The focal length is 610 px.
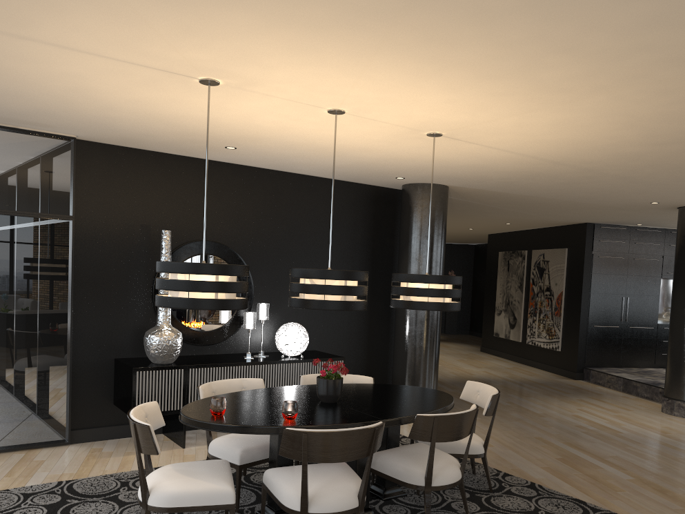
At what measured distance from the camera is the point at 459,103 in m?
3.85

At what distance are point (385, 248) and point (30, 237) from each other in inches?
155

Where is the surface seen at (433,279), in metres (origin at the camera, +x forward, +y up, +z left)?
(4.39, -0.16, -0.66)

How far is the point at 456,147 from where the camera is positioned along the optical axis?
5.14m

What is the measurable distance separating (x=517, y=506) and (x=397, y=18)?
3423 millimetres

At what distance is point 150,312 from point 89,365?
73 centimetres

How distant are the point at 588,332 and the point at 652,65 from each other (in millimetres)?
8261

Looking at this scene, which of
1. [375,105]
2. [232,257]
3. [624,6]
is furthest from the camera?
[232,257]

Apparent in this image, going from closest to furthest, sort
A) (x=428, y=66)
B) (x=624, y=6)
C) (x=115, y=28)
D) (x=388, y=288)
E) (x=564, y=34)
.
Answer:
(x=624, y=6), (x=564, y=34), (x=115, y=28), (x=428, y=66), (x=388, y=288)

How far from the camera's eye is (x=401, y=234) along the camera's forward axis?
23.7 ft

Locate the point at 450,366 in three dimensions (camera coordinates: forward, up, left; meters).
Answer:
(11.40, -2.08, -2.05)

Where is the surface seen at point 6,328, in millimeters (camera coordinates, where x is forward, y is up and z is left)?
(5143, -603, 2848)

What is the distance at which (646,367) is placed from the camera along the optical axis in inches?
424

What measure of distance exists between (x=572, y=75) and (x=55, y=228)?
433cm

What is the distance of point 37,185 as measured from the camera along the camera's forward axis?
531 centimetres

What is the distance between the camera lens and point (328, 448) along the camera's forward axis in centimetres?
324

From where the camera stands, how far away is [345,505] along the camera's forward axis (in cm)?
333

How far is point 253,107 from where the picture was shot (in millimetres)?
4182

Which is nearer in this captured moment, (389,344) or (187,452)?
(187,452)

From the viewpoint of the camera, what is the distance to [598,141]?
15.3 ft

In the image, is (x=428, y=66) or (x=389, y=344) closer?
(x=428, y=66)

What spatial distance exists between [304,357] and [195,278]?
3.02 meters
